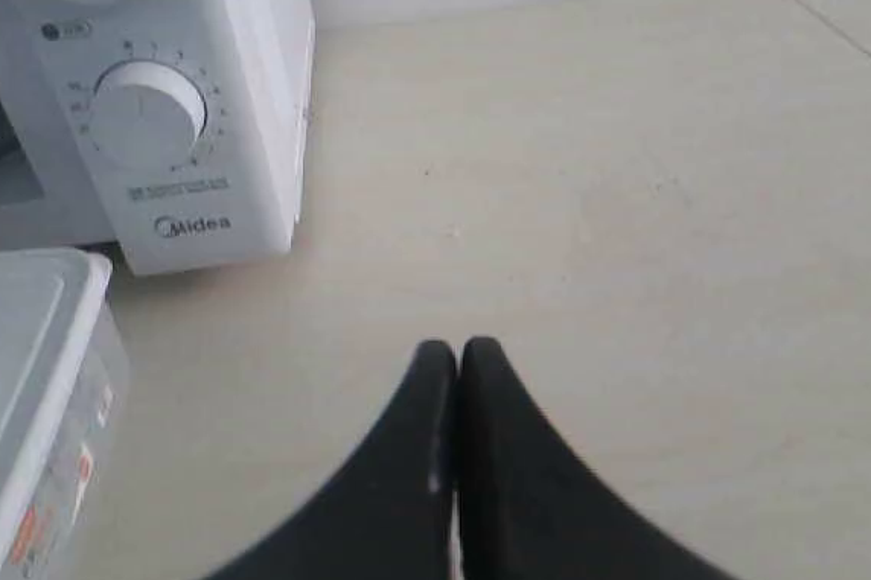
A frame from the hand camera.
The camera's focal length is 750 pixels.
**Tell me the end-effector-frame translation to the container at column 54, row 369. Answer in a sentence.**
It's 154 millimeters to the left, 93 millimeters down and 148 millimeters forward in the gripper's frame.

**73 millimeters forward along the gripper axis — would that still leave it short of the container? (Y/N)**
Y

